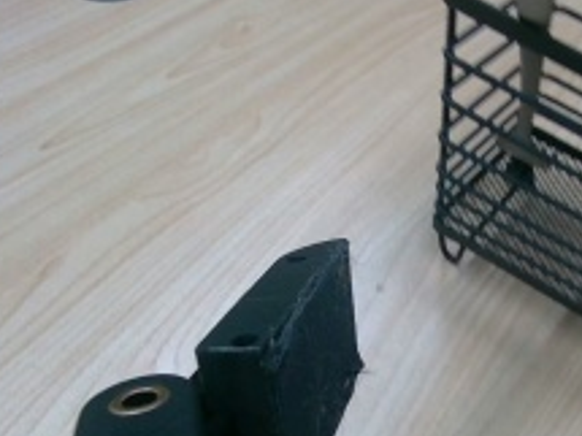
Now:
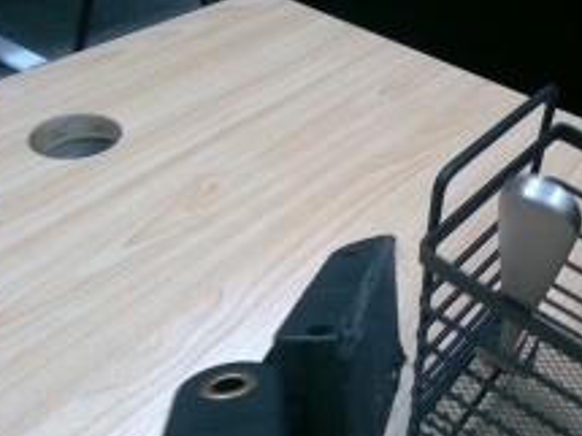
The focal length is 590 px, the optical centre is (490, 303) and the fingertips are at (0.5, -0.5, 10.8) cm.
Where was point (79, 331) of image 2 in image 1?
[133, 147]
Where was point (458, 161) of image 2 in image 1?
out of view
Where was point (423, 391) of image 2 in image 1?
[448, 188]
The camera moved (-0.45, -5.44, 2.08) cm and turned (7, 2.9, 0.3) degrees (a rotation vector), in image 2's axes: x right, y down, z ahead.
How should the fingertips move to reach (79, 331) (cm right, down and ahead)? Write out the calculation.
Same point in image 1: (133, 147)
Lens distortion: small
Without the rotation = (133, 147) rotated by (-7, -2.9, -0.3) degrees = (100, 220)
Disparity in y = 220 - 331 = -111 px
Pixels from centre = 220 - 303 = -83 px
Depth = (focal length * move down - pixels from centre * move ahead) / disparity = (590 * (-5.44) - (-83) * 2.08) / (-111) = (-3209.6 - (-172.64)) / (-111) = -3036.96 / (-111) = 27.4 cm
Right of the camera: about -19.3 cm
Down from the camera: about 1.3 cm
Offset = (right, down, depth) - fingertips = (-19.3, 1.3, 27.4) - (0.5, -0.5, 10.8) = (-19.8, 1.8, 16.6) cm
Would closing now pinch that exact spot? no
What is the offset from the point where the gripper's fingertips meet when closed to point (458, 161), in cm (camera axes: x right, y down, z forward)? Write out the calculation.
Same point in image 1: out of view, so can't triangulate
Depth: about 15.0 cm
Right of the camera = (x - centre x) * depth / focal length = (458 - 490) * 15.0 / 590 = -0.8 cm
Down from the camera = (y - centre y) * depth / focal length = (161 - 303) * 15.0 / 590 = -3.6 cm
Offset = (right, down, depth) - fingertips = (-0.8, -3.6, 15.0) - (0.5, -0.5, 10.8) = (-1.3, -3.1, 4.2) cm
Would closing now pinch that exact spot? no
